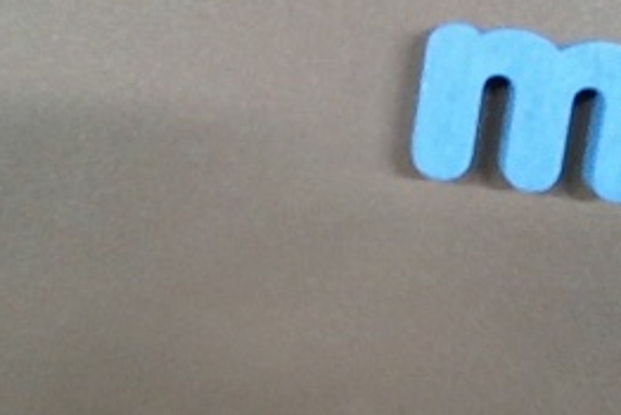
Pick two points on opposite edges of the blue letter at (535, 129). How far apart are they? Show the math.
Physical span: about 2.2 cm
Opposite edges: (528, 191), (547, 43)
Span in pixels = sqrt((547 - 528)^2 + (191 - 43)^2) = 149 px
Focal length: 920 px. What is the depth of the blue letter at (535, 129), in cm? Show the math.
Depth = focal length * physical span / span in pixels = 920 * 2.2 / 149 = 13.6 cm
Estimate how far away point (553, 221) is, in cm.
14.8
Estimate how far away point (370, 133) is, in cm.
14.6
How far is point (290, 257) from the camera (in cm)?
14.9
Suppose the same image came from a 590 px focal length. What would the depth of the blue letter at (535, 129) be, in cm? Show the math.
Depth = focal length * physical span / span in pixels = 590 * 2.2 / 149 = 8.7 cm
